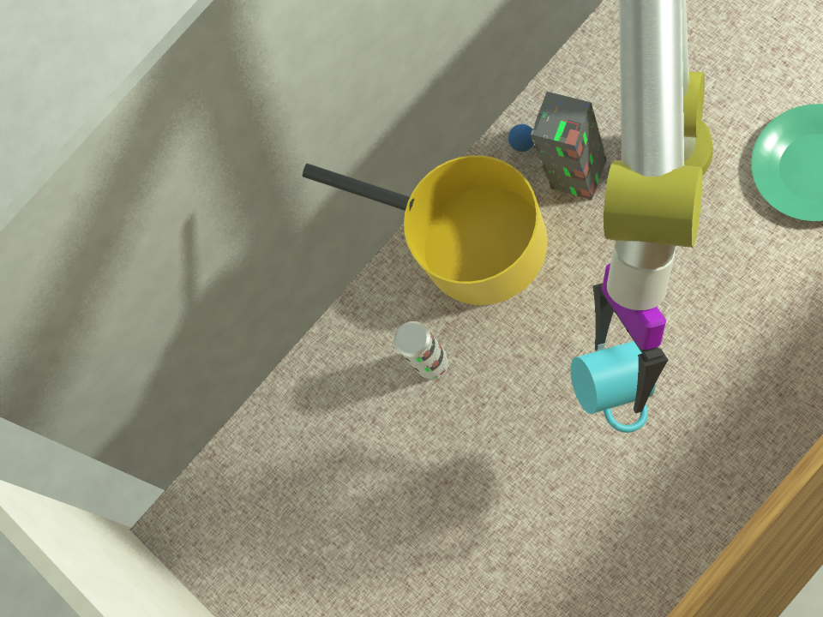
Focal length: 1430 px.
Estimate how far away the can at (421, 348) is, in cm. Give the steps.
Real span ~ 5.0 cm
Opposite edges: (408, 361), (434, 338)
Apparent span = sqrt((434 - 408)**2 + (361 - 338)**2) = 35 px
Distance from the camera = focal length * real span / apparent span = 1430 * 5.0 / 35 = 204.3 cm
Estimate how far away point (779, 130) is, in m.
2.124
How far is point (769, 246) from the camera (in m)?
2.092
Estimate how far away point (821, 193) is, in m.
2.093
